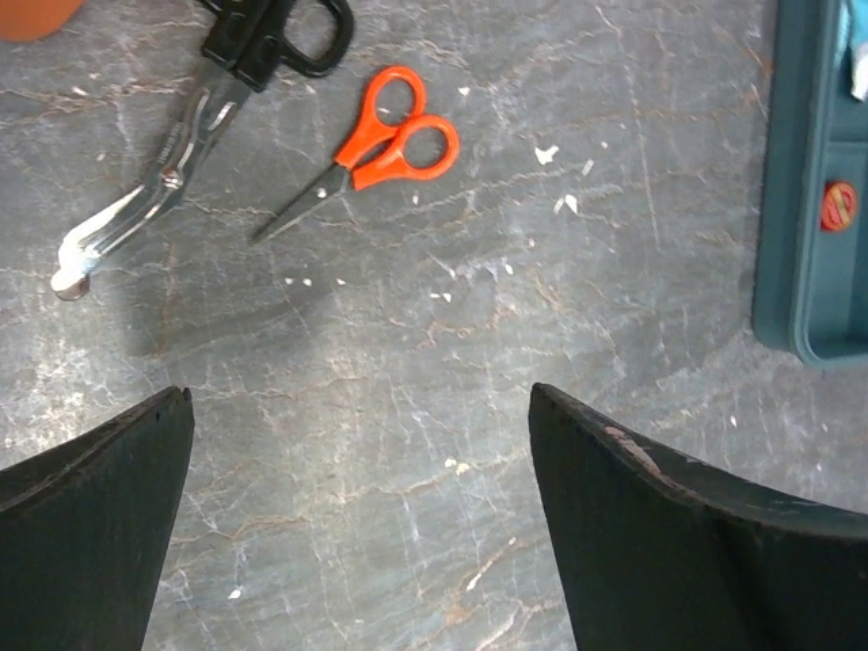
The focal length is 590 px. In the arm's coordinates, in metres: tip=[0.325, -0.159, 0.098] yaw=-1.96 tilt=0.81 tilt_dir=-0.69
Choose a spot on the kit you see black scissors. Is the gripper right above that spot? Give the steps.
Kit you see black scissors: pixel (247, 48)
Where the gripper would land: (293, 349)
Error right in the picture: about -0.017 m
Error up in the picture: about 0.110 m
Picture right, in the arm's axes = (cos(yaw), sin(yaw)) = (cos(-1.96), sin(-1.96)) = (-0.379, -0.925)
Picture up, in the arm's axes = (-sin(yaw), cos(yaw)) = (0.925, -0.379)
Move = error right * picture right + error up * picture up = -0.017 * (-0.379, -0.925) + 0.110 * (0.925, -0.379) = (0.108, -0.026) m
Target = tip + move = (0.325, -0.159) + (0.108, -0.026) = (0.433, -0.185) m
Distance to move = sqrt(0.108^2 + (-0.026)^2) = 0.111 m
Lined up (within 0.02 m)? 0.111 >= 0.02, so no
